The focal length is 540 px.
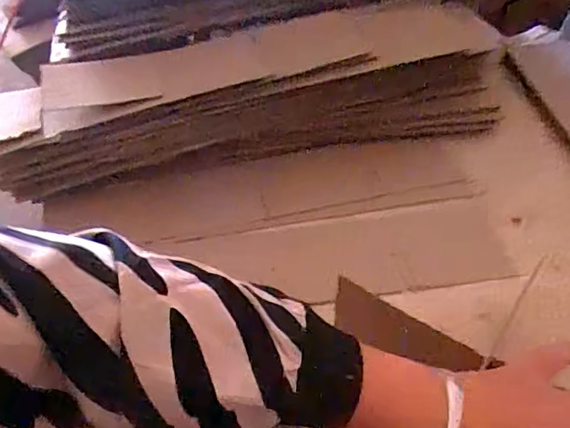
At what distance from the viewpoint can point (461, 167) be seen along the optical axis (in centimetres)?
68.4

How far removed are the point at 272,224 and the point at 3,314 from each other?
0.401 m

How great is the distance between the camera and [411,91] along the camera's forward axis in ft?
2.249

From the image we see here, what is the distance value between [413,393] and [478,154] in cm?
46.0

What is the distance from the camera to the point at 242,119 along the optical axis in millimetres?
625

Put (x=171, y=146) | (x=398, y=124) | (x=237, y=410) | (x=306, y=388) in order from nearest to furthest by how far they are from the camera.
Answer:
1. (x=237, y=410)
2. (x=306, y=388)
3. (x=171, y=146)
4. (x=398, y=124)

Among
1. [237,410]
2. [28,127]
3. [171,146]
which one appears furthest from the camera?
[171,146]

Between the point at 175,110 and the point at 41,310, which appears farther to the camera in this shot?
the point at 175,110

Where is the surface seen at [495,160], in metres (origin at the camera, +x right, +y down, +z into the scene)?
(0.266, -0.069, 0.714)

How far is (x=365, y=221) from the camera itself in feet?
2.057

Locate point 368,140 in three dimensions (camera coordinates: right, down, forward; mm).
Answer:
(106, -95, 706)

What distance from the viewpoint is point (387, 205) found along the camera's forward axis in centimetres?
64.3

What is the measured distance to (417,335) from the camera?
1.399 ft

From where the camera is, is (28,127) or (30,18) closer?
(28,127)

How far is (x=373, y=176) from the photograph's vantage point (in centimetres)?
66.3

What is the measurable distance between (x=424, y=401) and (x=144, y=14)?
0.592 meters

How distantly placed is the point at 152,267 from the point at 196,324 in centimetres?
4.2

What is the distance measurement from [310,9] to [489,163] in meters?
0.295

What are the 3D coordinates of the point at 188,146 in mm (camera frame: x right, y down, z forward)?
(-112, -79, 624)

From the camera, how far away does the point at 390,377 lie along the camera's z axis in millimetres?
330

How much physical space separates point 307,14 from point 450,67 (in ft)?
0.641

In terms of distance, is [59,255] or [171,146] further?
[171,146]

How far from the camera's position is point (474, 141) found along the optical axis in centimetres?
72.9
